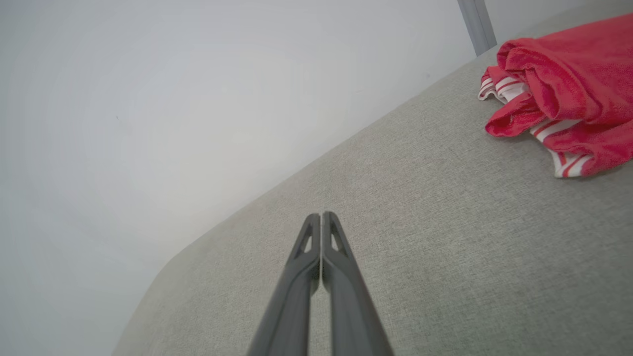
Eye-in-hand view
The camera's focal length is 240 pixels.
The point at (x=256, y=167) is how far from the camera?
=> 0.593 metres
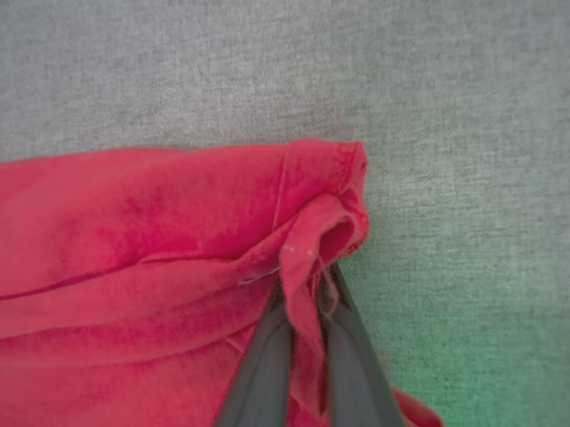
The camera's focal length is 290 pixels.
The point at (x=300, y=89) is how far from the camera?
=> 0.094 metres
